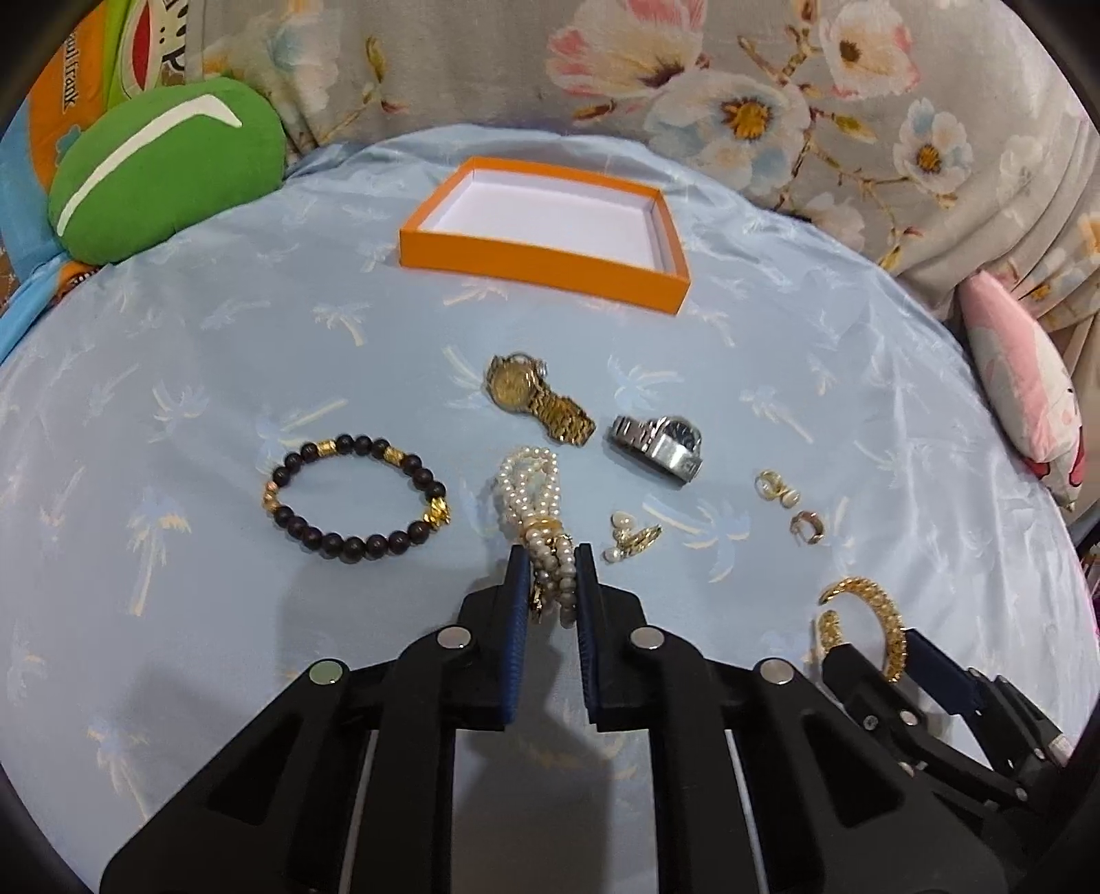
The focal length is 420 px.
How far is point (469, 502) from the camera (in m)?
0.15
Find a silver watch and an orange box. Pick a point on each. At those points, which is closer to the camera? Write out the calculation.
Silver watch: at (666, 442), depth ≈ 17.4 cm
Orange box: at (529, 221), depth ≈ 34.5 cm
Comparison: 17.4 < 34.5
Closer: silver watch
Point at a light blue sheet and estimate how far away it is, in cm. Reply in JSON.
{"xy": [234, 296], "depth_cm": 22.0}
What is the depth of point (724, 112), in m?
0.37
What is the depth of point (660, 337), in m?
0.26
